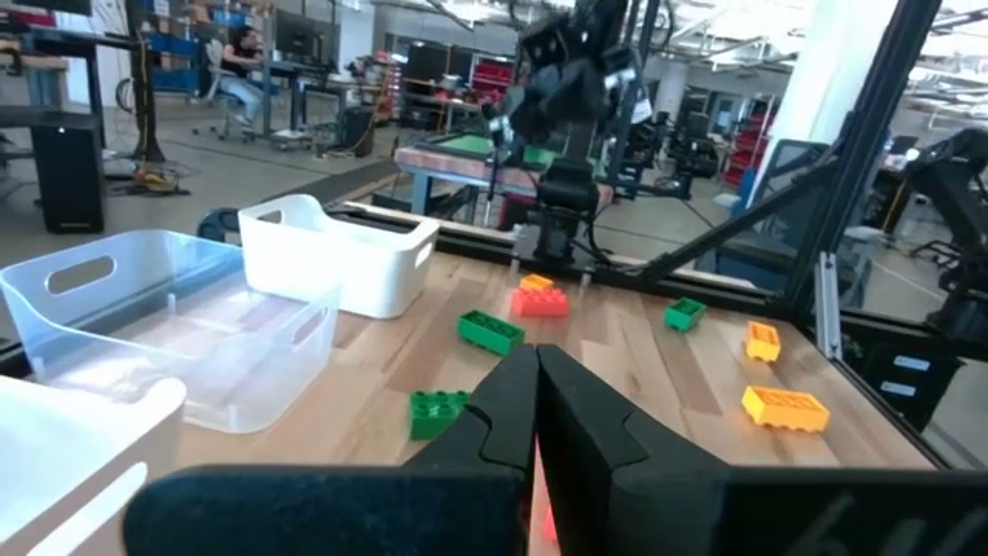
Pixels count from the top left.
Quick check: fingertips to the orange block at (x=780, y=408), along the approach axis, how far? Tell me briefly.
The approach-axis offset between the TCP and the orange block at (x=780, y=408) is 286 mm.

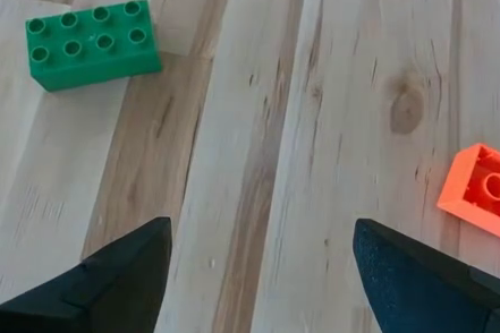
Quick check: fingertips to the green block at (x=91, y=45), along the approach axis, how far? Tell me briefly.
The approach-axis offset between the TCP and the green block at (x=91, y=45) is 97 mm.

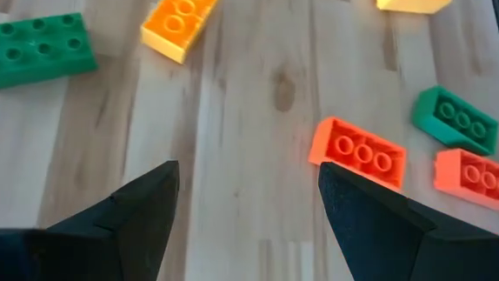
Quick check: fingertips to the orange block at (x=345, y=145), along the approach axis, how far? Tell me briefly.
The approach-axis offset between the TCP and the orange block at (x=345, y=145) is 86 mm.

